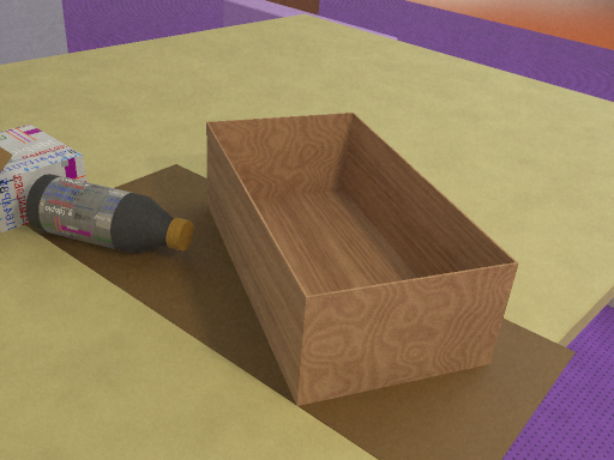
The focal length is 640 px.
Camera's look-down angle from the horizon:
31°
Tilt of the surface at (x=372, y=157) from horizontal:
90°
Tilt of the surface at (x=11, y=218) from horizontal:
90°
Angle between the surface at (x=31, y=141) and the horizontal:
0°
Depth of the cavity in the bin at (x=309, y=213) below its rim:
3.9 in
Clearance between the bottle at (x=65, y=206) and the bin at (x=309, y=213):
1.3 in
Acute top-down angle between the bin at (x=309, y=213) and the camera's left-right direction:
70°
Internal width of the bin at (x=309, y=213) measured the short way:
6.5 in
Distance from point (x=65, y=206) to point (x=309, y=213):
10.1 in
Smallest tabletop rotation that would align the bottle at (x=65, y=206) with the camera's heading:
74°
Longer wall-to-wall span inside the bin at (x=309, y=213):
12.2 in
